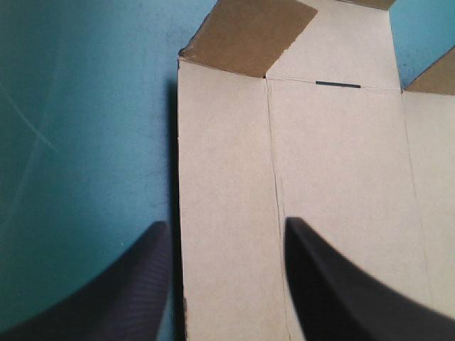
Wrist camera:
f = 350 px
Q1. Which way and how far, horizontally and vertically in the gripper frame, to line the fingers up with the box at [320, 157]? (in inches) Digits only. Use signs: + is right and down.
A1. [4.0, 2.5]

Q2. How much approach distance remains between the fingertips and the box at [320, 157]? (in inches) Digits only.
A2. 9.6

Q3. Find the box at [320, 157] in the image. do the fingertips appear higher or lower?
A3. lower

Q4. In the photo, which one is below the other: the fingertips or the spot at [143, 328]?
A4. the spot at [143, 328]

